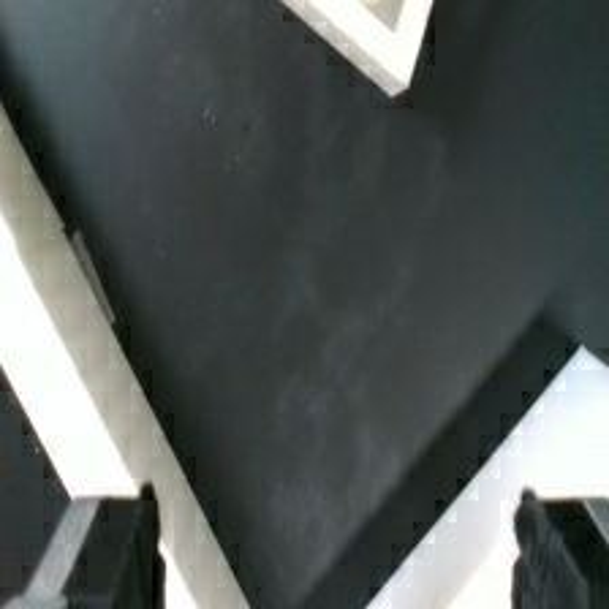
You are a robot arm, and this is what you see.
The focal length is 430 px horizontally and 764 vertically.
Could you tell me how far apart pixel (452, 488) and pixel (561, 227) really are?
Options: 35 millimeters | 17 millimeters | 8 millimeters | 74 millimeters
74 millimeters
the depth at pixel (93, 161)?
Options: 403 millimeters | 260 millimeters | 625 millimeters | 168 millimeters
168 millimeters
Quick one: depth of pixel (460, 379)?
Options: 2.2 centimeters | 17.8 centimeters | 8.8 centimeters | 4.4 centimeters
17.8 centimeters
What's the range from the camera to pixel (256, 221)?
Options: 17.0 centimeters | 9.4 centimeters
17.0 centimeters
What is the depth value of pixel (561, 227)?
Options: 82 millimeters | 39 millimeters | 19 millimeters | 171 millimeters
171 millimeters
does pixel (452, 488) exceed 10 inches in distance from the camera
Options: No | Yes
No
